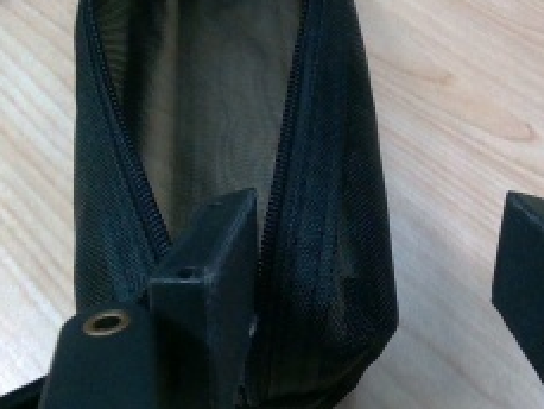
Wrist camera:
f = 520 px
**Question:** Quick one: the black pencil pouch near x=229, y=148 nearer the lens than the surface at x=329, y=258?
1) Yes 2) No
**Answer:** 2

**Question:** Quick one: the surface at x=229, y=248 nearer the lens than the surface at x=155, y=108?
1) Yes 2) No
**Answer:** 1

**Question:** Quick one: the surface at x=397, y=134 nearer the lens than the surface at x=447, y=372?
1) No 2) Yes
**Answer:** 1

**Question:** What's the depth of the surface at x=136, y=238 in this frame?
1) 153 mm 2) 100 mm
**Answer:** 2

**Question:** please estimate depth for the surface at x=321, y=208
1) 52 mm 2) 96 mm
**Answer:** 2

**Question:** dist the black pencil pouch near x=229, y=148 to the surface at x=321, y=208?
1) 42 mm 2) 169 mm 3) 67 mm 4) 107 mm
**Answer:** 4

